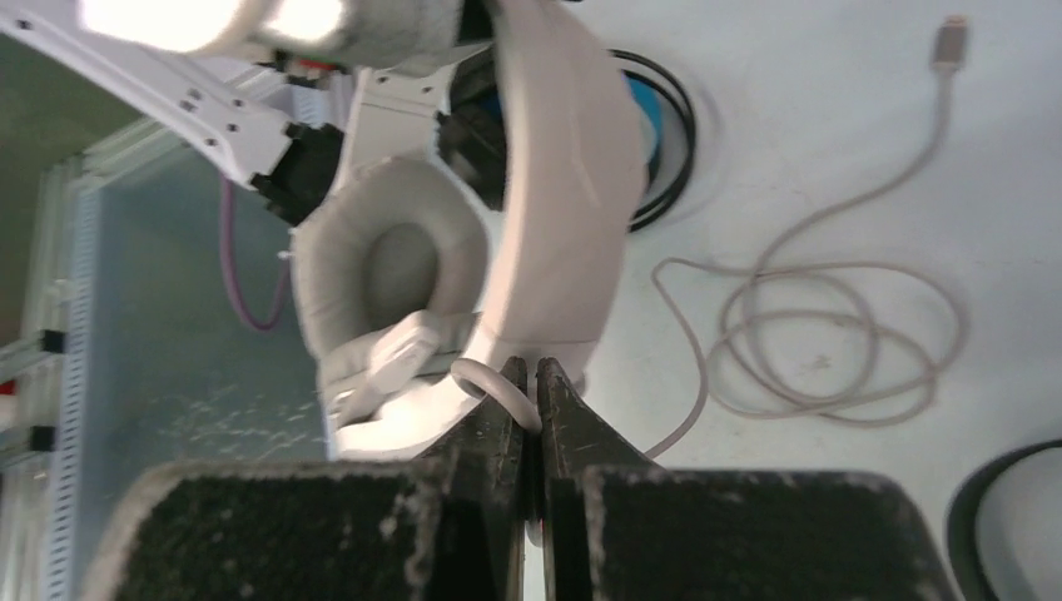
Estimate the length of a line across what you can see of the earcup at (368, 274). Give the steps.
Physical size: about 9.5 cm
Edges: (296, 300), (485, 234)
Apparent size = sqrt((485 - 296)^2 + (300 - 234)^2) = 200 px
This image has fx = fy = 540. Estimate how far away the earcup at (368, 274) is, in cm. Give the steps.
Depth = focal length * physical size / apparent size = 540 * 9.5 / 200 = 25.6 cm
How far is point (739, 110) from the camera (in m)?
0.465
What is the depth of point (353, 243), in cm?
24.4
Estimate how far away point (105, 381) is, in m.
0.634
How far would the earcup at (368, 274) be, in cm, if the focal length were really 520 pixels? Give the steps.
Depth = focal length * physical size / apparent size = 520 * 9.5 / 200 = 24.7 cm
